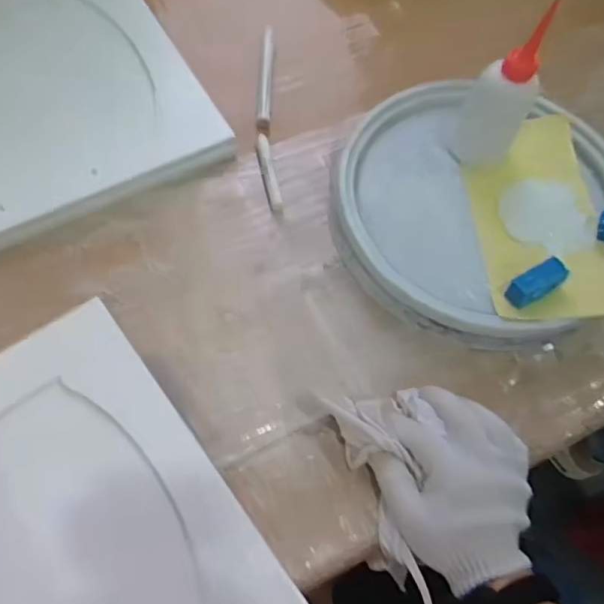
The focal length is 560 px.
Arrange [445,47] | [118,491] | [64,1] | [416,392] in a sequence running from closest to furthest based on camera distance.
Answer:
[118,491] → [416,392] → [64,1] → [445,47]

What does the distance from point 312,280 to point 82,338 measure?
0.732 ft

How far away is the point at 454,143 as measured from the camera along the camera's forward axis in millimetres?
619

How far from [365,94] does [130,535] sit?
0.650 metres

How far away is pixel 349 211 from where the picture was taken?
56.3 cm

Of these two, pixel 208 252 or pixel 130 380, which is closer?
pixel 130 380

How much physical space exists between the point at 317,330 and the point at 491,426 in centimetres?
16.7

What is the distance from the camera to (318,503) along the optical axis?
0.464 metres

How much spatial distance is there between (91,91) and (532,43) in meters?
0.427

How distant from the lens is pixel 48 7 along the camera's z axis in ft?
2.096

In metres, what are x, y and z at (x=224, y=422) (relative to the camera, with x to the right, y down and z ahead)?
(-0.070, 0.107, 0.488)

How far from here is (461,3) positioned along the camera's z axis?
2.609 ft

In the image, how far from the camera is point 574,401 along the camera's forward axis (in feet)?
1.765

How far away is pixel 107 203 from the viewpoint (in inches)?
21.73

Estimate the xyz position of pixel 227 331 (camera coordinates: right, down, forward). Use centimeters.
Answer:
(-7.3, 2.9, 52.5)

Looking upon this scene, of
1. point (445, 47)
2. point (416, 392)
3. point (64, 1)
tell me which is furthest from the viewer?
point (445, 47)

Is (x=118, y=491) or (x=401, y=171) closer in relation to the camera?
(x=118, y=491)

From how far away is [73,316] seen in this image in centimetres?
49.7

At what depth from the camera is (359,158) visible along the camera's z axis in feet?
1.976

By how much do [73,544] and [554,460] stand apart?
3.042ft

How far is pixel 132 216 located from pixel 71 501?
27.5cm

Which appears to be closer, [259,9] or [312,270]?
[312,270]

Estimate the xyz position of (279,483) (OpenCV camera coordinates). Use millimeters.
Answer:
(-21, 154, 470)
